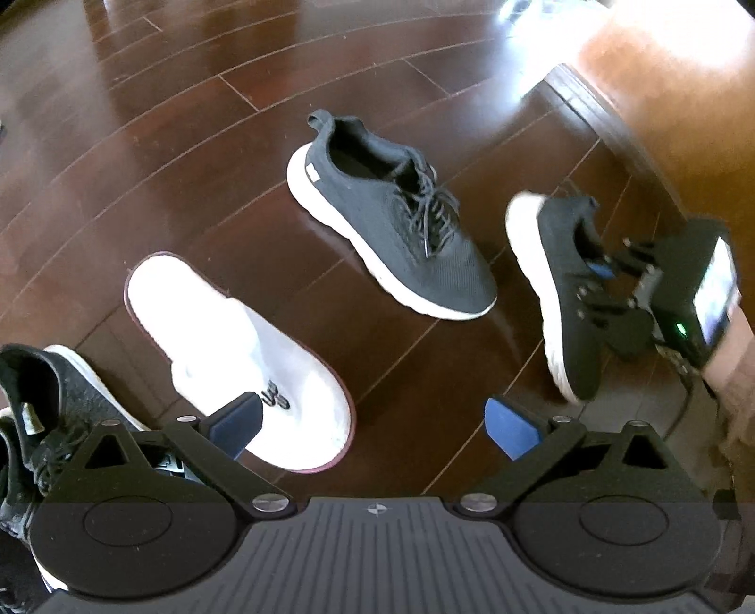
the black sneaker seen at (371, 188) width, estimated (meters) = 0.116
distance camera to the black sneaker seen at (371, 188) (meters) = 0.324
